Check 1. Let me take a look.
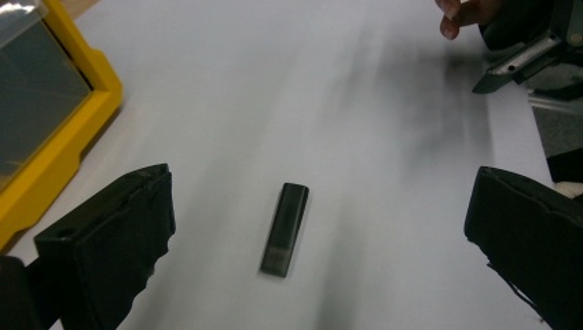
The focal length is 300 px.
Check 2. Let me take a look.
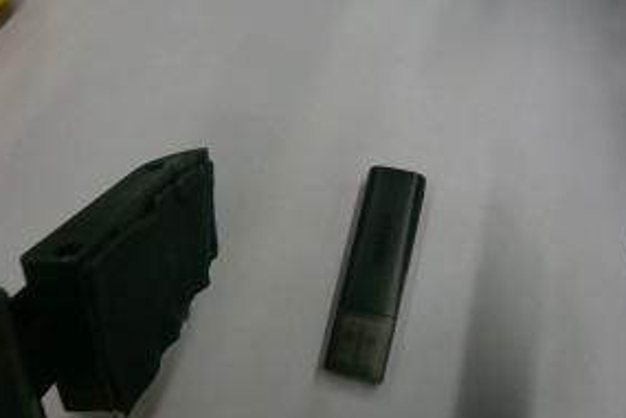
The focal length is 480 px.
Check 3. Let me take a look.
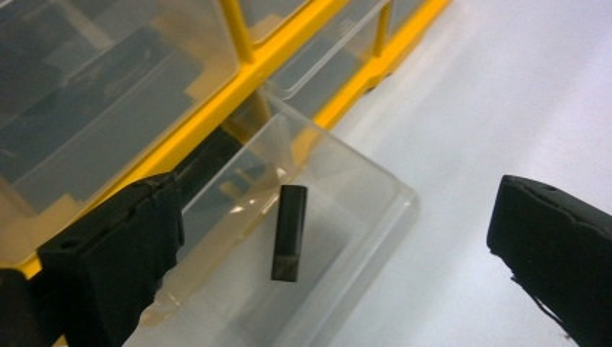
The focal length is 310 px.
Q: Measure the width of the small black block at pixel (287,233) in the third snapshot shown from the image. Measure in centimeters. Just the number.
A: 1.6
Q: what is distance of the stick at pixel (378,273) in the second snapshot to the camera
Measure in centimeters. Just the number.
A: 13.2
